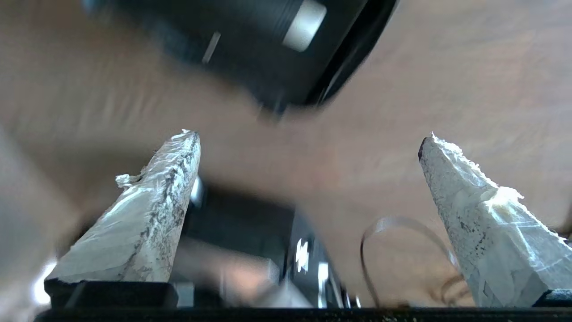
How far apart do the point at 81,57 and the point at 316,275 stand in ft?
1.951

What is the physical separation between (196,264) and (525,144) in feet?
2.036

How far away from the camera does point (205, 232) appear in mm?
439

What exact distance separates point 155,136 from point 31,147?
33.9cm

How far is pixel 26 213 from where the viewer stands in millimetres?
833

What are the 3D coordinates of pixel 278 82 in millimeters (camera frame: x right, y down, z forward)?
(-11, -100, 359)

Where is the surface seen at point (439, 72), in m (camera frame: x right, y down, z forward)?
(0.249, -0.147, 0.470)

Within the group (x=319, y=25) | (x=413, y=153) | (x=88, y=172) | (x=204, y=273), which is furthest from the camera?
(x=88, y=172)

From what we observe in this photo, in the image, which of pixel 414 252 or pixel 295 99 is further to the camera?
pixel 414 252

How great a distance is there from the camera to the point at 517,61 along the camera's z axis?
17.44 inches

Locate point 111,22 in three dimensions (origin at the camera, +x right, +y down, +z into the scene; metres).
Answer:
(-0.299, -0.238, 0.487)

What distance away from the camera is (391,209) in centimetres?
67.8

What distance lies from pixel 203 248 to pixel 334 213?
36.8cm

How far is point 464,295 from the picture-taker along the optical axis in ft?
2.895

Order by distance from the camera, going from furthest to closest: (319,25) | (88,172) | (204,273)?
1. (88,172)
2. (204,273)
3. (319,25)

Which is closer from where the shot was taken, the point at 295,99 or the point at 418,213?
the point at 295,99

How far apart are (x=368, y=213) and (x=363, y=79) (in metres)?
0.339

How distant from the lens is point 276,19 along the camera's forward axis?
31.1 cm

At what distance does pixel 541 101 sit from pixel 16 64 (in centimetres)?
96.6

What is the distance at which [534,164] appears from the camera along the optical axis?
555 millimetres

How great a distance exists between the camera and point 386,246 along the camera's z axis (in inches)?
30.05

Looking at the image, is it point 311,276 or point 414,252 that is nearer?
point 311,276

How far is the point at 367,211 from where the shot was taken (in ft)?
2.269
